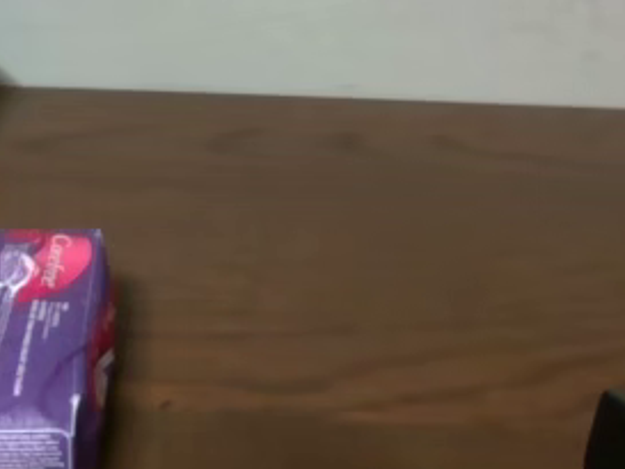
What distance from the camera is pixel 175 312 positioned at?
1.219 feet

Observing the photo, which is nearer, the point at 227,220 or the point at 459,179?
the point at 227,220

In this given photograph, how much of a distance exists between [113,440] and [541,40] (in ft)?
1.515

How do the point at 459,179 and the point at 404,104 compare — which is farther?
the point at 404,104

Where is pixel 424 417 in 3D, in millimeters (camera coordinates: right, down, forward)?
(46, 78, 333)

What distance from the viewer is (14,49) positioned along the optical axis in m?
0.559

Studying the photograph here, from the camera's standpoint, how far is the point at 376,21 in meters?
0.579

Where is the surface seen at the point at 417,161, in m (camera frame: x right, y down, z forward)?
(0.071, -0.051, 0.531)

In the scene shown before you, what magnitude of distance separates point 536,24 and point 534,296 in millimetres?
271

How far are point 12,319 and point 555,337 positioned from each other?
260 millimetres

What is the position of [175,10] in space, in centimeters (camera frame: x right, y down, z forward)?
(-10.6, -17.3, 55.7)

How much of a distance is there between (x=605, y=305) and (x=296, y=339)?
167 millimetres

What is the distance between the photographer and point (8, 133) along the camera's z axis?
20.18 inches

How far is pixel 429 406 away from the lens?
13.33 inches

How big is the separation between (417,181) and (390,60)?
0.449ft

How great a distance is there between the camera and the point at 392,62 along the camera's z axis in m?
0.599

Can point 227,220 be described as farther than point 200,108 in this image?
No

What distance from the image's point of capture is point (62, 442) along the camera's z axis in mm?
238

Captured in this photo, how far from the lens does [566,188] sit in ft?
1.701

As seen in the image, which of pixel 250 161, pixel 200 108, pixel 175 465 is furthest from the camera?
pixel 200 108

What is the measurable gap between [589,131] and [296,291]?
1.044ft

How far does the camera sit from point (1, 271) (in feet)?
0.950

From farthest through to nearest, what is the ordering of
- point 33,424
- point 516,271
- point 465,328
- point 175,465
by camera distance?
point 516,271 > point 465,328 > point 175,465 > point 33,424
